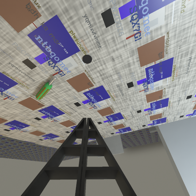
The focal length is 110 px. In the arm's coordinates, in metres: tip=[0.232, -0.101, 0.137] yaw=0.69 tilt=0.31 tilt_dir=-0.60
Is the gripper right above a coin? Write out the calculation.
Coin: pixel (87, 59)
Going straight down, the gripper lands at: (83, 26)
Error right in the image ≈ 0.005 m
Error up in the image ≈ -0.071 m
Image right, in the arm's axes = (cos(yaw), sin(yaw)) = (cos(0.69), sin(0.69)) = (0.771, 0.637)
Image up, in the arm's axes = (-sin(yaw), cos(yaw)) = (-0.637, 0.771)
Move = error right · image right + error up · image up = 0.005 · (0.771, 0.637) + (-0.071) · (-0.637, 0.771) = (0.049, -0.052) m
New position = tip + move = (0.232, -0.101) + (0.049, -0.052) = (0.281, -0.153) m
Distance to move = √(0.049² + (-0.052)²) = 0.071 m
Lined up (within 0.02 m)? 0.071 ≥ 0.02, so no
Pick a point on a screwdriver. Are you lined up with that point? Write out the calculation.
Screwdriver: pixel (45, 89)
Going straight down, the gripper lands at: (83, 26)
Error right in the image ≈ -0.121 m
Error up in the image ≈ -0.156 m
Image right, in the arm's axes = (cos(yaw), sin(yaw)) = (cos(0.69), sin(0.69)) = (0.771, 0.637)
Image up, in the arm's axes = (-sin(yaw), cos(yaw)) = (-0.637, 0.771)
Move = error right · image right + error up · image up = -0.121 · (0.771, 0.637) + (-0.156) · (-0.637, 0.771) = (0.006, -0.197) m
New position = tip + move = (0.232, -0.101) + (0.006, -0.197) = (0.238, -0.298) m
Distance to move = √(0.006² + (-0.197)²) = 0.197 m
Lined up (within 0.02 m)? 0.197 ≥ 0.02, so no
